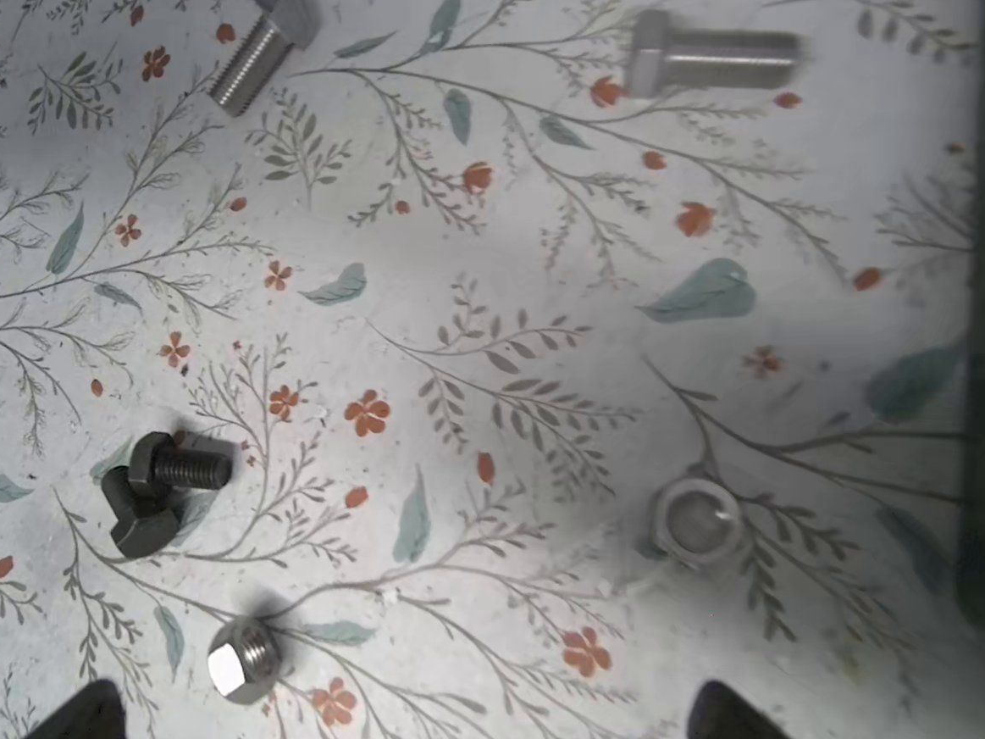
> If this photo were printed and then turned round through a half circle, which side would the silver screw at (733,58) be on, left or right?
left
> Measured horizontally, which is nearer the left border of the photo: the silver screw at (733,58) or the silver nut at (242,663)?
the silver nut
